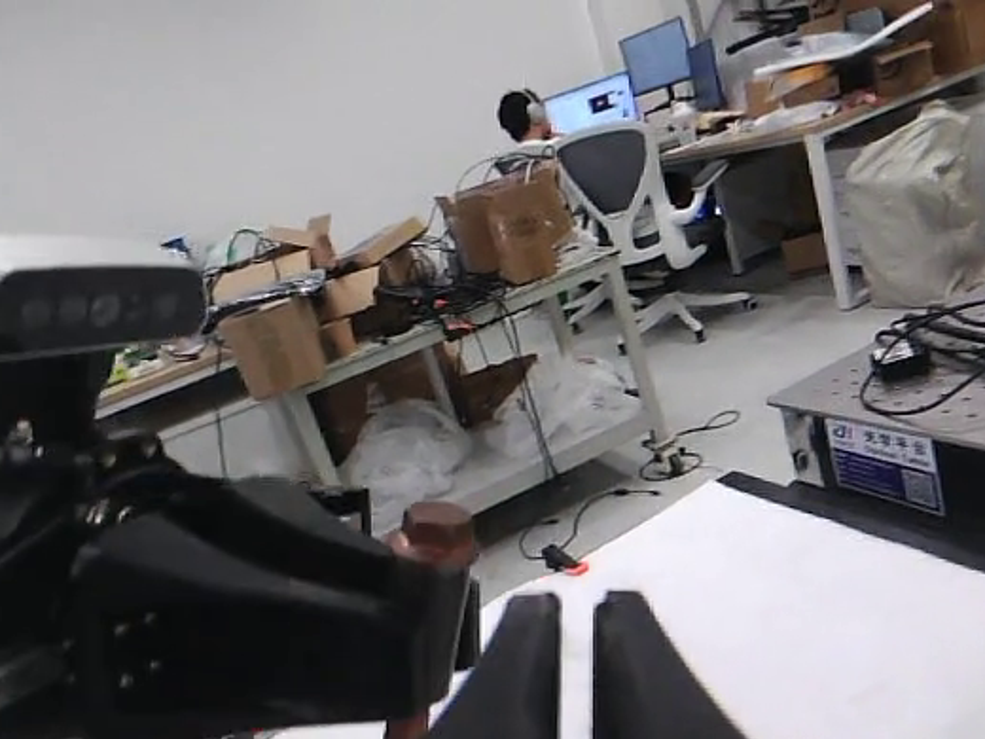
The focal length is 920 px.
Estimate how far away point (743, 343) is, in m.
3.70
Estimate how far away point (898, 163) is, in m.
3.24
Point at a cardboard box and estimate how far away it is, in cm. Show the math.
Location: (273, 342)
Endpoints: (235, 362), (319, 333)
Span in the image = sqrt((319 - 235)^2 + (362 - 333)^2) = 89 px
Physical span: about 20.7 cm
Distance = focal length * physical span / span in the image = 920 * 20.7 / 89 = 214.0 cm
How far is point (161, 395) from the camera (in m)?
2.82
